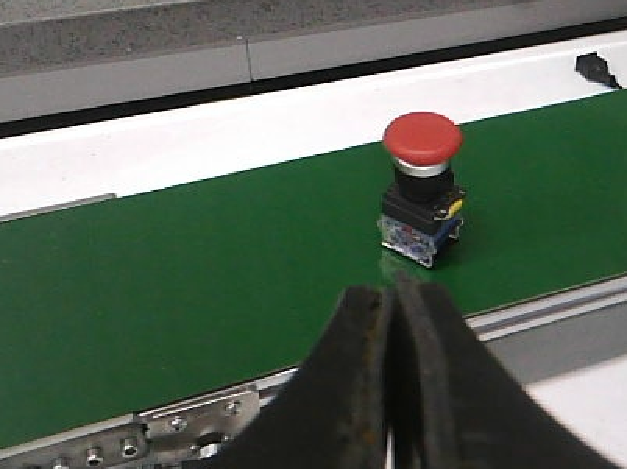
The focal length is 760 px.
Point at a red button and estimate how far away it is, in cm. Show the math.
Position in the image: (423, 139)
Edges: (384, 139), (462, 139)
Apparent size = 462 − 384 = 78 px
Actual size ≈ 3.7 cm
Depth = focal length × actual size ÷ apparent size = 760 × 3.7 ÷ 78 = 36.1 cm
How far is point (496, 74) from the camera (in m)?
0.671
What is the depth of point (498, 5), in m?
0.671
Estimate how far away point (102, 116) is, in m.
0.632
